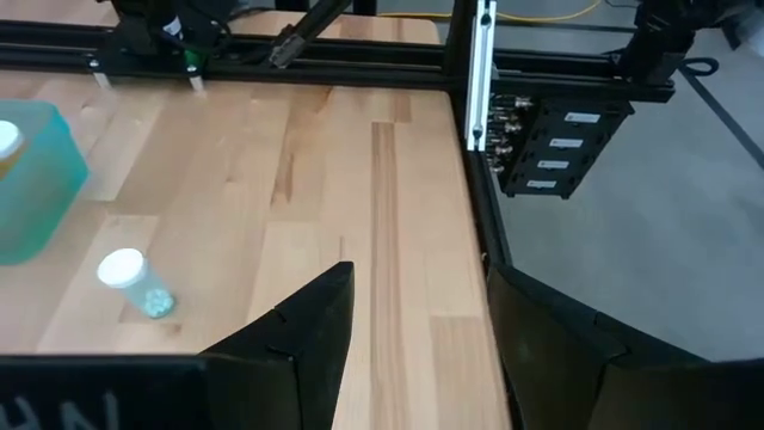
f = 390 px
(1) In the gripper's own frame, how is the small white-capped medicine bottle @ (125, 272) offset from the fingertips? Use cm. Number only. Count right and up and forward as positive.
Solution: -17.6, -6.1, 12.1
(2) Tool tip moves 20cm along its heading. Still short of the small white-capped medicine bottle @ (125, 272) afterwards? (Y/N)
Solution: N.
